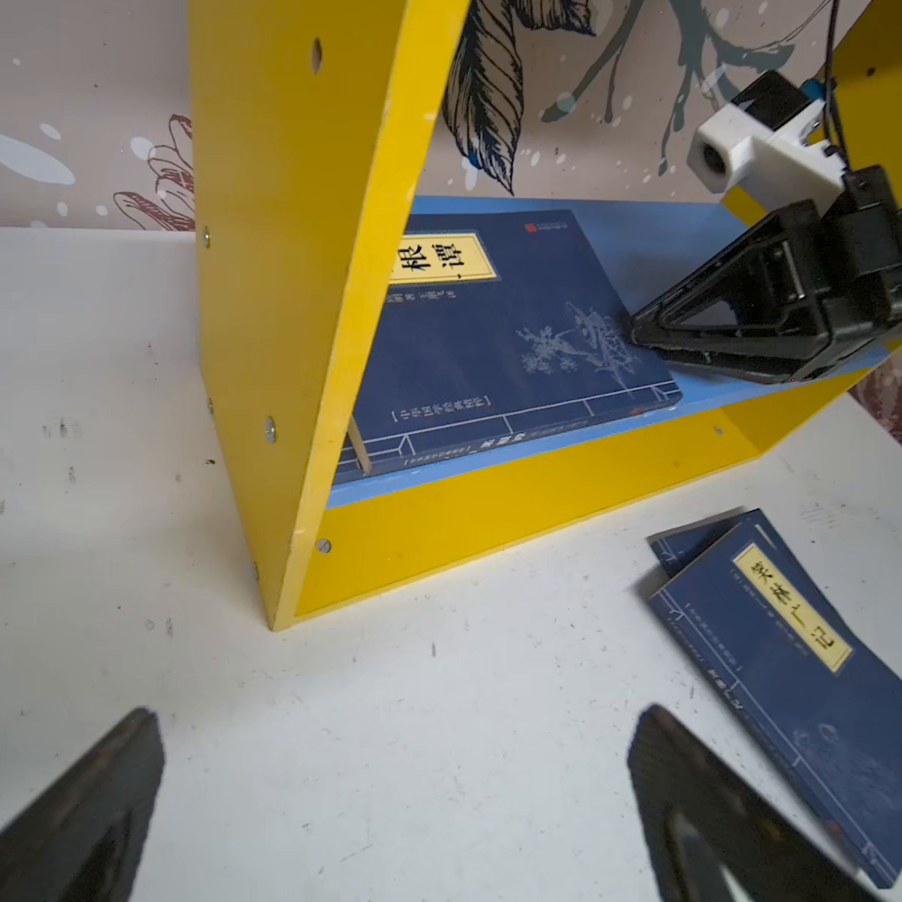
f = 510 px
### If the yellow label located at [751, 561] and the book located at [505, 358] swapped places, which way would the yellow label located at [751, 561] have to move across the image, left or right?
Left

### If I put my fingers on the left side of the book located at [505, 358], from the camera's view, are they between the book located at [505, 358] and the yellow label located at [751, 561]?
No

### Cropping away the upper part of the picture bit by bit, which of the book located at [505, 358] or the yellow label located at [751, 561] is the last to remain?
The yellow label

